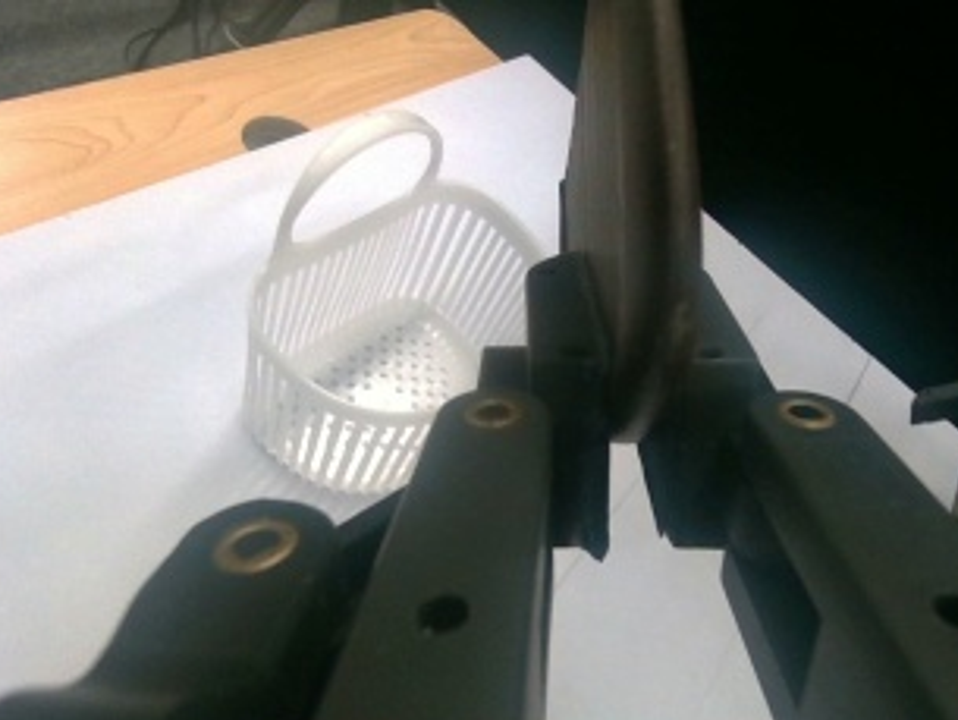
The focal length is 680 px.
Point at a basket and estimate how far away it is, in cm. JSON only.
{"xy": [387, 297], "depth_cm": 36.8}
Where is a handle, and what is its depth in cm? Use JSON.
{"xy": [378, 127], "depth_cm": 24.5}
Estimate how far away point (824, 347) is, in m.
0.543
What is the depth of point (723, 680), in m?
0.347
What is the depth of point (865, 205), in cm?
97.3
